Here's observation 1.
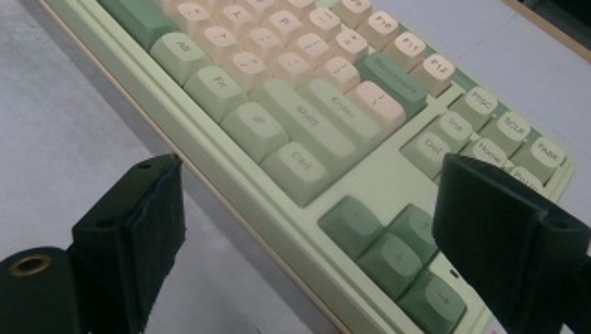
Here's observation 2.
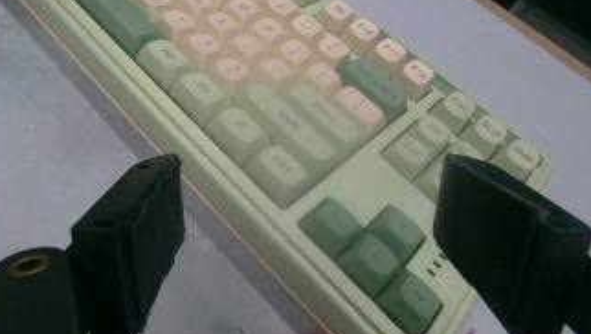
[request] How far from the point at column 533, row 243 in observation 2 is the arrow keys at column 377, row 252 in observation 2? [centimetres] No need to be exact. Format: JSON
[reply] {"estimate_cm": 7}
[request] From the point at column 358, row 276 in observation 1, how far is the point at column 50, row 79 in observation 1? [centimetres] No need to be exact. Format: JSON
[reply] {"estimate_cm": 15}
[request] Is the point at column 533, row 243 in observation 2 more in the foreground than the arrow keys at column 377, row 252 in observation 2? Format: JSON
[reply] {"estimate": true}
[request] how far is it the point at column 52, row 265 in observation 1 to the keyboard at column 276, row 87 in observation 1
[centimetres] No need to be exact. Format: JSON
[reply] {"estimate_cm": 12}
